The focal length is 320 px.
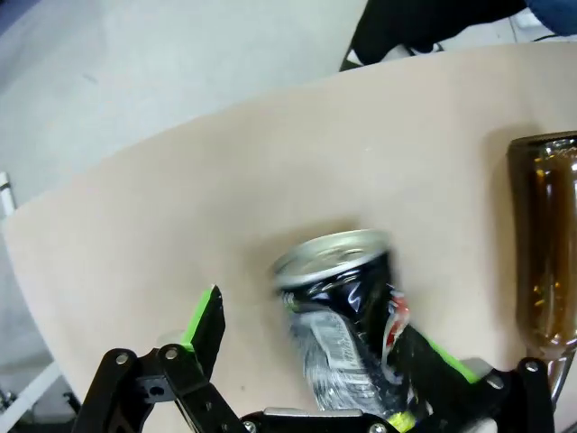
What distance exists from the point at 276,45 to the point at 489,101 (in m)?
0.793

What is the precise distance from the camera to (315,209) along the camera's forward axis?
0.452 feet

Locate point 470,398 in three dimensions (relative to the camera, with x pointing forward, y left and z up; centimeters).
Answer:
(7.9, -5.2, -4.9)

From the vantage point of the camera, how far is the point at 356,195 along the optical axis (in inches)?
5.42

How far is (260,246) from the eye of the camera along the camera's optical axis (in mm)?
140

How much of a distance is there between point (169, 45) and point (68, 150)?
1.445ft

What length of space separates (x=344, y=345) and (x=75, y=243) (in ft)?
0.441

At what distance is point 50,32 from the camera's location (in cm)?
75.2

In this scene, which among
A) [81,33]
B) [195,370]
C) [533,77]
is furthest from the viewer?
[81,33]

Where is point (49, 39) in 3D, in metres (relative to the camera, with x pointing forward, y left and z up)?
(0.755, 0.866, 0.683)

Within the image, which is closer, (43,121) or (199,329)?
(199,329)

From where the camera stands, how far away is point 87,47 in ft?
2.544

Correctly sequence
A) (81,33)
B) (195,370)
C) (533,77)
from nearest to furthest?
(195,370)
(533,77)
(81,33)

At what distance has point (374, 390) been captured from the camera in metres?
0.119

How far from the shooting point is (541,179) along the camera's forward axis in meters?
0.122

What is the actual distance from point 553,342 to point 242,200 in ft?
0.574

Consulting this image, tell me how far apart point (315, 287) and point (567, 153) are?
13.1 cm

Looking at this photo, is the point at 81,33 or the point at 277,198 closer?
the point at 277,198

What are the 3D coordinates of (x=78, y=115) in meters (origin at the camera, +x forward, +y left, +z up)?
(0.799, 0.663, 0.362)

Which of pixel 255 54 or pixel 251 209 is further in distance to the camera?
pixel 255 54

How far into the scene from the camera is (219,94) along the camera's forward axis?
2.602 feet

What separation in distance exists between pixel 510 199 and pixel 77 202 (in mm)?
218

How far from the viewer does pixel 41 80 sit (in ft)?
2.552
